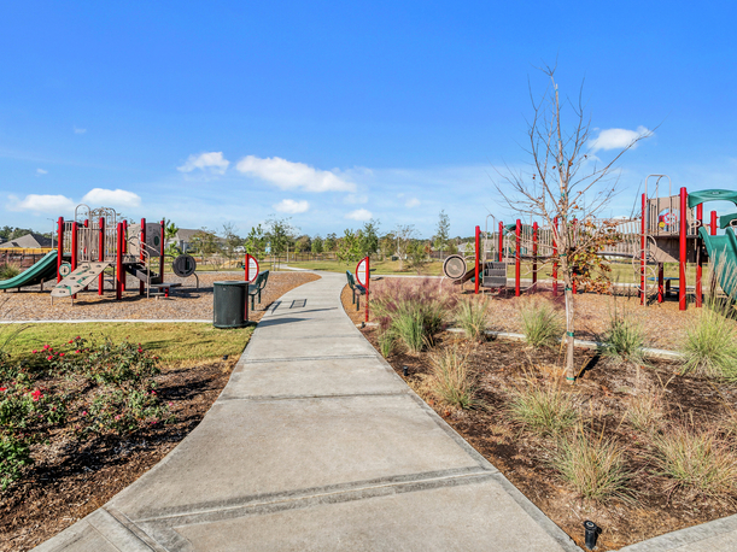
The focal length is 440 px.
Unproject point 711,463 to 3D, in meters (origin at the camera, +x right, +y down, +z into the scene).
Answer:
(2.35, 1.29, 2.92)

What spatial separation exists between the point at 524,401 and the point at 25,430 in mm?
4326

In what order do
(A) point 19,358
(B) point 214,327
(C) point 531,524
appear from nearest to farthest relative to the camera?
(C) point 531,524 → (A) point 19,358 → (B) point 214,327

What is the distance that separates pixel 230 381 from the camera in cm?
544

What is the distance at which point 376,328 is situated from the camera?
925 cm

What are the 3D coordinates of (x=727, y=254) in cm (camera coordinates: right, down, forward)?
(876, -50, 1038)

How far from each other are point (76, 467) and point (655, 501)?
13.5 feet

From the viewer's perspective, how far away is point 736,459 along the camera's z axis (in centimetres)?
298

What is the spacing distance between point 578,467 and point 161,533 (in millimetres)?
2634

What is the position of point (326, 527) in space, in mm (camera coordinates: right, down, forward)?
(-237, 1431, 2494)

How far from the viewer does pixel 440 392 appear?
4.74 metres

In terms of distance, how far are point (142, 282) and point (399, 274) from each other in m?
17.5

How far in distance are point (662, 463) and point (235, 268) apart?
34.8 meters

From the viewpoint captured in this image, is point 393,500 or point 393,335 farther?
point 393,335

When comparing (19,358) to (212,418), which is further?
(19,358)

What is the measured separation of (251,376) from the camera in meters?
5.64

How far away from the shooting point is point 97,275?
13.4m

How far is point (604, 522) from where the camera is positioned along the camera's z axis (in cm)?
259

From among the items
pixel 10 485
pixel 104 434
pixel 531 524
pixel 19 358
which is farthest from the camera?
pixel 19 358

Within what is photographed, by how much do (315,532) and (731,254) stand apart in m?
12.1

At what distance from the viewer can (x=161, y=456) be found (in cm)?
355

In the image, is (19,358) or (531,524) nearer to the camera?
(531,524)

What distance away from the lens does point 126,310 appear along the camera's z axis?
1179 cm
